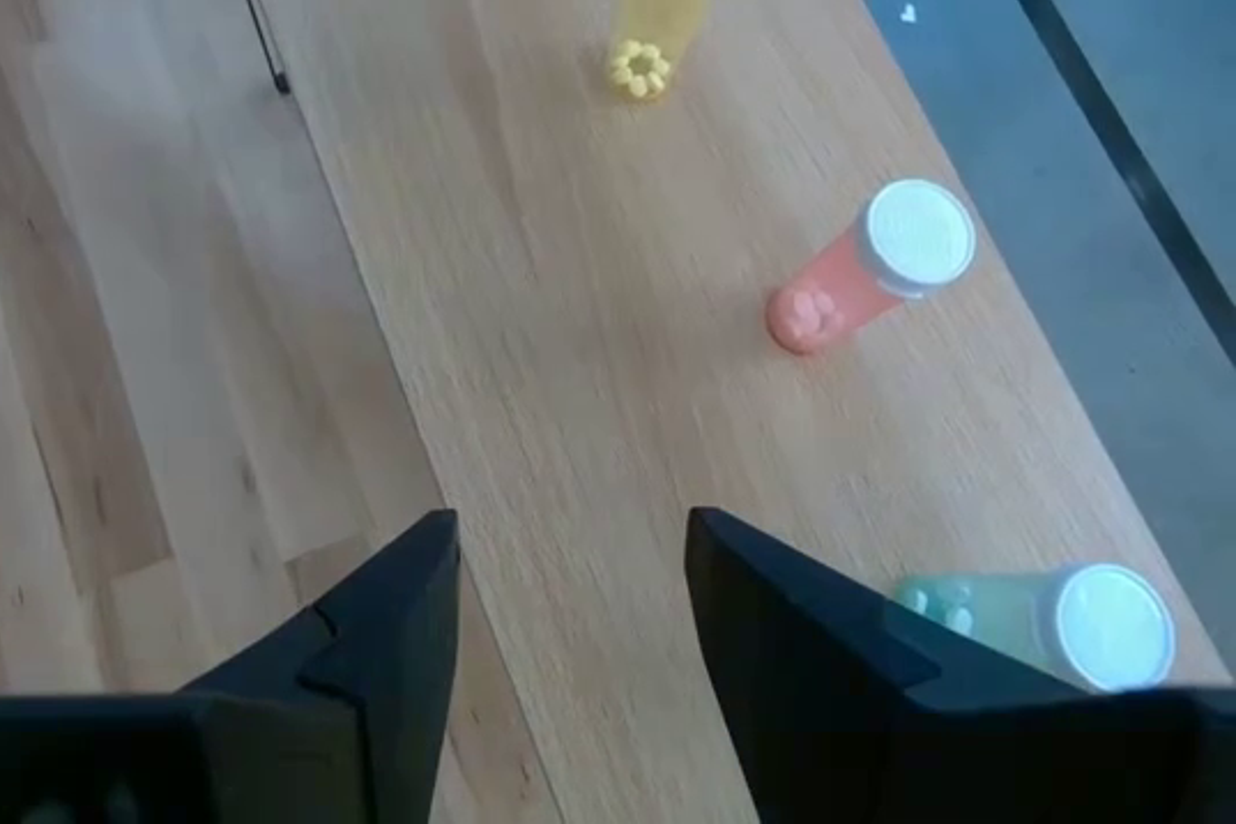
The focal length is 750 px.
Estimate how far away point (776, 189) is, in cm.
24.0
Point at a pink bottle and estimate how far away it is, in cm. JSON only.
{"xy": [901, 252], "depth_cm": 16.9}
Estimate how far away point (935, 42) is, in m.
1.50
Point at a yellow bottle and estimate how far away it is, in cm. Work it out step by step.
Pixel: (654, 28)
Endpoints: (614, 35), (683, 51)
Apparent size = sqrt((683 - 614)^2 + (51 - 35)^2) = 71 px
Actual size ≈ 2.3 cm
Depth = focal length * actual size / apparent size = 750 * 2.3 / 71 = 24.3 cm
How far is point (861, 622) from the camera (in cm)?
7.1
